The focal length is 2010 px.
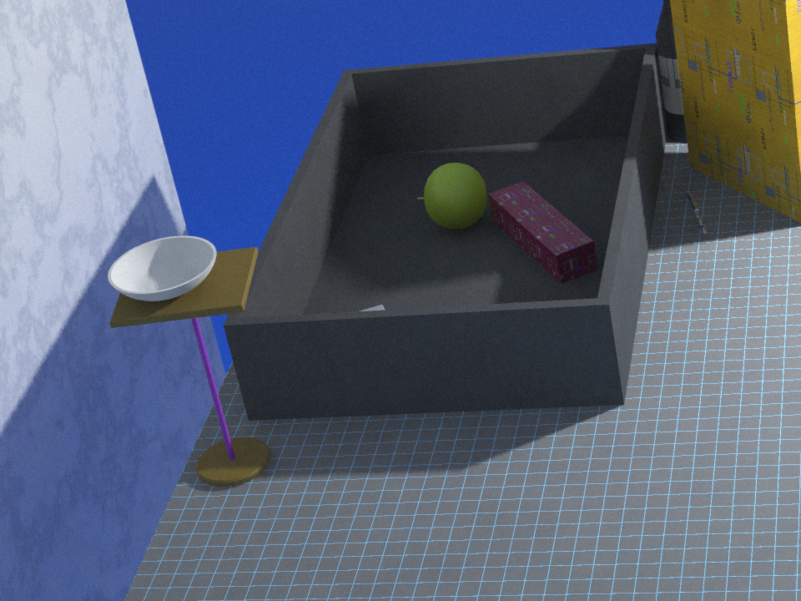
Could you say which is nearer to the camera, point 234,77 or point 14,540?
point 14,540

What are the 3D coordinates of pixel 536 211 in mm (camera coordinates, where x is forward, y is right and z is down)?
(2322, 157, -103)

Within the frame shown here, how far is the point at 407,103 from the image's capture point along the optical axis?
8.400ft

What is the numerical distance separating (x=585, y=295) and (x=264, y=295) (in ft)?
1.164

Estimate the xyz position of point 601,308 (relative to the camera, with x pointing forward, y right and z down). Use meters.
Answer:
(1.975, 0.197, 0.008)

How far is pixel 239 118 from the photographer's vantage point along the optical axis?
4835 millimetres

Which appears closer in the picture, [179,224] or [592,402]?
[592,402]

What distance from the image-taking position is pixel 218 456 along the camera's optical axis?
207.0 cm

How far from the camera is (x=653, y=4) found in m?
4.966

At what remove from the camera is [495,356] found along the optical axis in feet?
6.657

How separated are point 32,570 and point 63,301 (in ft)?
1.100

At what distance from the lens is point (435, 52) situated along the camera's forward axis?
4.959 meters

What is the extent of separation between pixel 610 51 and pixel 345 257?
41.9 cm

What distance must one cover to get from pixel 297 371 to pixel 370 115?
0.589 metres

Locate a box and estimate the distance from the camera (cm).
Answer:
[543,232], 227.8 cm

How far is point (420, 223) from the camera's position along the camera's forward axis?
2429 mm

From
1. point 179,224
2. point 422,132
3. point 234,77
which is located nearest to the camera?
point 422,132

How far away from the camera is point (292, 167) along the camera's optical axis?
4556mm
